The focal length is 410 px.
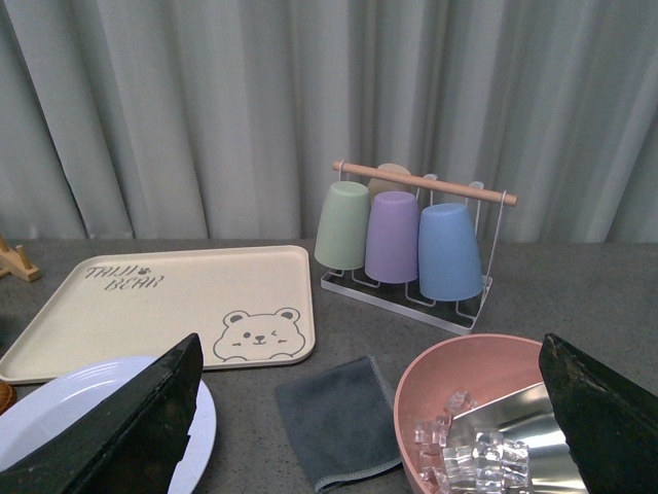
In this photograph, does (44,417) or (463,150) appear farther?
(463,150)

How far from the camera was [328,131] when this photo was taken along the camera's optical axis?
67.7 centimetres

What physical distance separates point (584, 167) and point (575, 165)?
0.053 ft

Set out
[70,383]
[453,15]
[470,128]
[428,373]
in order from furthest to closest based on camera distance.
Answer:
[470,128] → [453,15] → [70,383] → [428,373]

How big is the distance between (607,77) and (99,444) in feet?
2.638

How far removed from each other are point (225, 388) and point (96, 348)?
196 millimetres

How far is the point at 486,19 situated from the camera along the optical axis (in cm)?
59.0

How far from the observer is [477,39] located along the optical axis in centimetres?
60.8

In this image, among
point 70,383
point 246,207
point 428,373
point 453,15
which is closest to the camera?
point 428,373

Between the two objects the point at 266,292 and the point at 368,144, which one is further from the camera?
the point at 368,144

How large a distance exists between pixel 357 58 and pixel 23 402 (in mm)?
610

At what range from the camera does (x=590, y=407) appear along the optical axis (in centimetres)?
8.3

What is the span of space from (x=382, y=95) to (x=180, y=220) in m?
0.424

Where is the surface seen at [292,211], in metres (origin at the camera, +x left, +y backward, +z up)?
(0.067, -0.749, 0.074)

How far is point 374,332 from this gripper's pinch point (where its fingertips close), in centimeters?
45.6

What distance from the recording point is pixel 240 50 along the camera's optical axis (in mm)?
595

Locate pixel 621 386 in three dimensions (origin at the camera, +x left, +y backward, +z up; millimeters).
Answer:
(-57, -79, -26)

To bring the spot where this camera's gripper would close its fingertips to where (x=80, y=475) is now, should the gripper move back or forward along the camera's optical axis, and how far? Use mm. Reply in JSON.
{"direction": "back", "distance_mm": 41}

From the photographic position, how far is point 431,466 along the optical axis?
34.3 centimetres

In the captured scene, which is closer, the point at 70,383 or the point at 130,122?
the point at 70,383

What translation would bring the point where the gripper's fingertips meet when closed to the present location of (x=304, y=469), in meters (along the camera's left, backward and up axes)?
(0.031, -0.278, -0.180)

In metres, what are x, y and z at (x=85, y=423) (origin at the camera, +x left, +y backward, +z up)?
(0.041, -0.069, -0.029)

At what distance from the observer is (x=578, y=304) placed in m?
0.594

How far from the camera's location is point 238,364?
0.492 metres

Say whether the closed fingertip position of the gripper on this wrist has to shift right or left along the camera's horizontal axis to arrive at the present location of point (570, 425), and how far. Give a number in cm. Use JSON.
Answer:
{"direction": "right", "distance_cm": 4.5}

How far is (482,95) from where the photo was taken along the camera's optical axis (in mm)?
642

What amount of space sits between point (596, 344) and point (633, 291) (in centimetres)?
16.4
